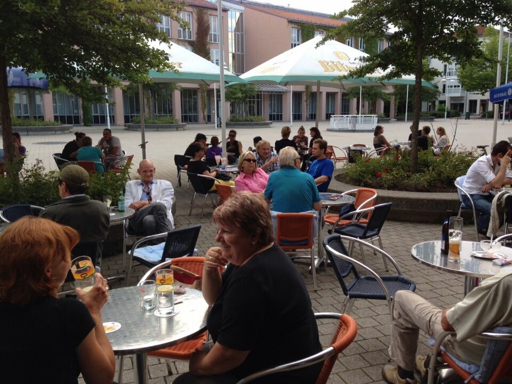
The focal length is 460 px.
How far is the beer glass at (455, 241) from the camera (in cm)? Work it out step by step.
Edge pixels: (456, 216), (453, 260)
Physical size ≈ 33.5 cm
Size in the image = √((456 − 453)² + (260 − 216)²) = 44 px
Depth = focal length × physical size ÷ size in the image = 460 × 33.5 ÷ 44 = 350.2 cm
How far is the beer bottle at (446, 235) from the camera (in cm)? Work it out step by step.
Edge pixels: (448, 210), (443, 254)
Physical size ≈ 34.0 cm
Size in the image = √((448 − 443)² + (254 − 210)²) = 44 px
Depth = focal length × physical size ÷ size in the image = 460 × 34.0 ÷ 44 = 355.5 cm
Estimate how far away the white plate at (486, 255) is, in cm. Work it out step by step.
Edge pixels: (470, 254), (505, 257)
Physical size ≈ 26.4 cm
Size in the image = √((505 − 470)² + (257 − 254)²) = 35 px
Depth = focal length × physical size ÷ size in the image = 460 × 26.4 ÷ 35 = 347.0 cm
